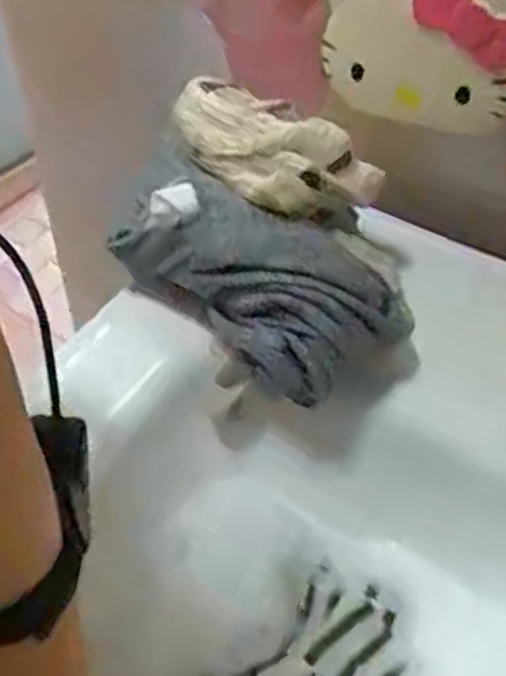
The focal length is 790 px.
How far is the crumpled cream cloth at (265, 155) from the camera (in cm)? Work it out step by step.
Edge pixels: (172, 111), (375, 198)
Physical size: about 14.1 cm
Apparent size = sqrt((375 - 172)^2 + (198 - 111)^2) = 221 px
Distance = focal length * physical size / apparent size = 790 * 14.1 / 221 = 50.4 cm
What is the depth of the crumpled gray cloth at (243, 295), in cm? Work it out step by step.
Edge pixels: (161, 153), (402, 344)
Physical size: about 19.5 cm
Apparent size = sqrt((402 - 161)^2 + (344 - 153)^2) = 308 px
Distance = focal length * physical size / apparent size = 790 * 19.5 / 308 = 50.0 cm
